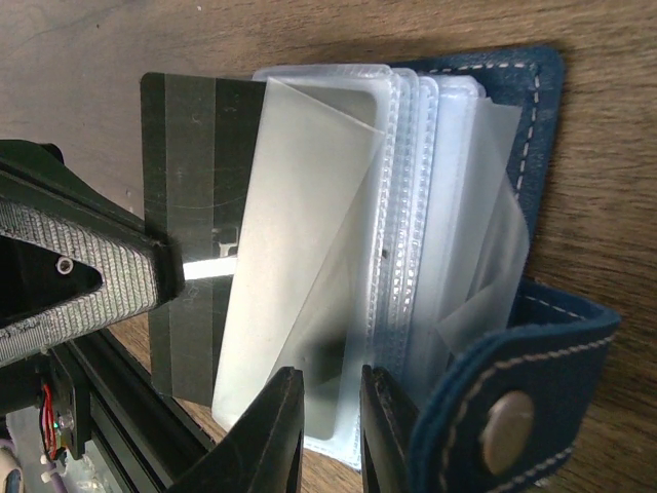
- Depth to the dark striped credit card at (190,154), please.
(1) 14cm
(2) 6cm
(3) 9cm
(4) 4cm
- 3
- Give the 3D distance separating the dark striped credit card at (190,154) and the spot at (276,304).
(1) 2cm
(2) 4cm
- 2
- Tell me the distance from the camera to the spot at (48,465).
(1) 300cm
(2) 150cm
(3) 37cm
(4) 75cm
- 3
- At what distance from the camera does the spot at (279,62) appear?
(1) 3cm
(2) 6cm
(3) 12cm
- 3
- Note to self: check how much farther the spot at (84,359) is from the camera than the spot at (276,304).
(1) 10cm
(2) 5cm
(3) 19cm
(4) 2cm
- 3
